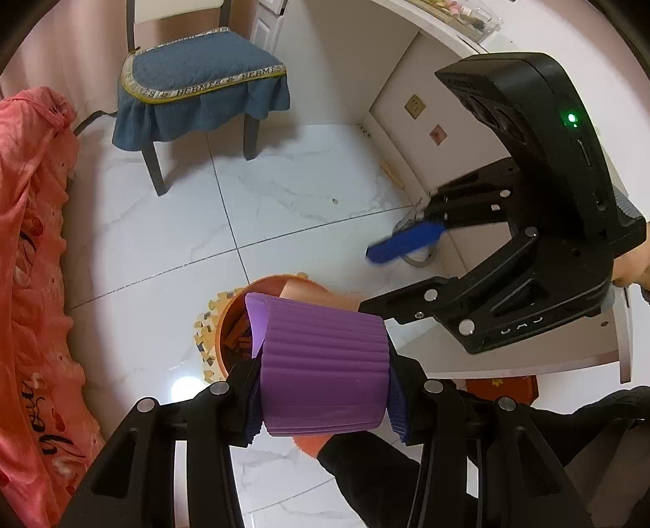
does the camera sit more than 2000 millimetres from the surface at x=218, y=132
Answer: no
For this image, determine the depth of the surface at x=140, y=131. Measure in mm. Leave out the unit.
Answer: 428
Please determine how far apart the surface at x=291, y=103 and the surface at x=492, y=260 are. Measure in mm. Leave out the unit.
Answer: 1044
distance from the surface at x=372, y=351 to the surface at x=350, y=247? Measure in mm. Leave out the unit.
Answer: 781
Compute the depth difference, the surface at x=291, y=103 minus the surface at x=492, y=260. Measure in mm. Leave out the unit.
Answer: 788
